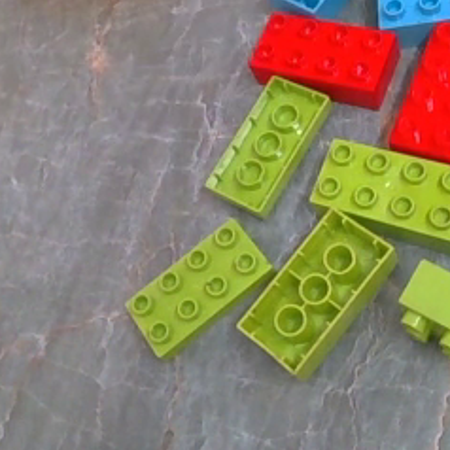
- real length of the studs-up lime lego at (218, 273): 2.5 inches.
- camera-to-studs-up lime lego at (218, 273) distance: 13.0 inches.
